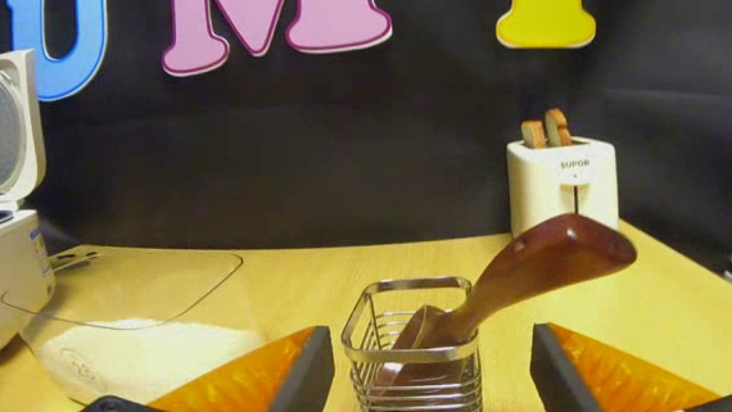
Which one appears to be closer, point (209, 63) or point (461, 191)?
point (209, 63)

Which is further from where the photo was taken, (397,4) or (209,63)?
(209,63)

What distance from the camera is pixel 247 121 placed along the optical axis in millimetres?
623

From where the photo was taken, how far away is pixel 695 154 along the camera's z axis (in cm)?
51.1

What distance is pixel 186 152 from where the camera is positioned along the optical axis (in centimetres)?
65.6

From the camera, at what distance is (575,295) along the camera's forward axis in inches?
16.12

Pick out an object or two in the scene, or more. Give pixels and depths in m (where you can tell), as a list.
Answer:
- chopstick holder [415, 360]: 0.202 m
- wooden spoon [519, 271]

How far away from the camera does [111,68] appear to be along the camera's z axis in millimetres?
582

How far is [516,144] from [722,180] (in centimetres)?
38.8

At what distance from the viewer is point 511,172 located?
57.3cm

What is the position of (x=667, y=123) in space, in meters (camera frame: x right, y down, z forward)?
(0.480, -0.137, 0.516)

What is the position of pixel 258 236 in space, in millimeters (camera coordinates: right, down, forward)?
(-196, 67, 733)

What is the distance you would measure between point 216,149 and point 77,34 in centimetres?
37.4

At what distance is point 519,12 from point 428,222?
0.412 meters

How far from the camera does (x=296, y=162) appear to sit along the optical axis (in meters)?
0.653

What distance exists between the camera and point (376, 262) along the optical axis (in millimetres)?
639

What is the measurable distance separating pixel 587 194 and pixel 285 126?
0.451 meters
